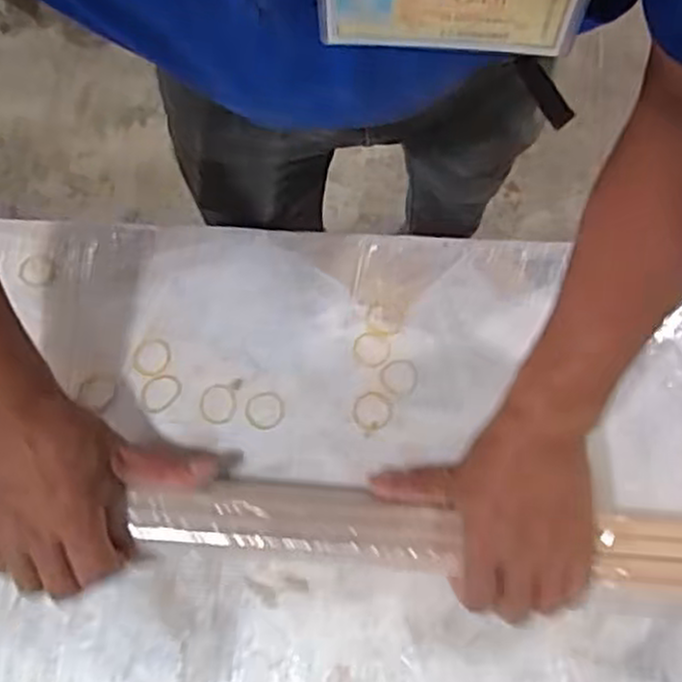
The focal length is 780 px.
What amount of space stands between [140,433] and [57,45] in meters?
1.324

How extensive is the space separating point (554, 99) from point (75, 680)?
0.596 metres

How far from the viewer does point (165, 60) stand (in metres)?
0.377

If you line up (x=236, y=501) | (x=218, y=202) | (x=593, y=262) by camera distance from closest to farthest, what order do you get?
(x=593, y=262), (x=236, y=501), (x=218, y=202)

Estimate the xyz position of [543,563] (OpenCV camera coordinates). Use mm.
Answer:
(133, 144, 507)

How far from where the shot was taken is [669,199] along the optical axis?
0.411 m

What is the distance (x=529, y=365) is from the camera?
50.6 centimetres

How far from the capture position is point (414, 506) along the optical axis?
541 millimetres

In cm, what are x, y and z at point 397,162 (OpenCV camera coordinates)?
(11.0, -34.6, 147.4)

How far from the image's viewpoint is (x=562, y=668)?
53.8cm

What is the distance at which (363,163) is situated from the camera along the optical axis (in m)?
1.452

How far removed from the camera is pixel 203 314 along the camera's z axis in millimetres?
629

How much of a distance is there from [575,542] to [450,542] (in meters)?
0.083

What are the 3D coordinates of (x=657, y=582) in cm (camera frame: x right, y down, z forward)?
(22.7, 17.3, 55.1)

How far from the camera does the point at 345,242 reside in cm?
63.7

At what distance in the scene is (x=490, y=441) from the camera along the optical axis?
52.6 cm

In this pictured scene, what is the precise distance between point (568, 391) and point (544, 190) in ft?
3.412

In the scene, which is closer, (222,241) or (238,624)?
(238,624)

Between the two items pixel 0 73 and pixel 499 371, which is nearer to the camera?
pixel 499 371

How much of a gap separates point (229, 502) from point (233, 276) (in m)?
0.184

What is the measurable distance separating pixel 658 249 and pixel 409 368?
23.0 centimetres

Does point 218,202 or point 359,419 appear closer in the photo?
point 359,419

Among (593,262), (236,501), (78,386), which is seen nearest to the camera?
(593,262)
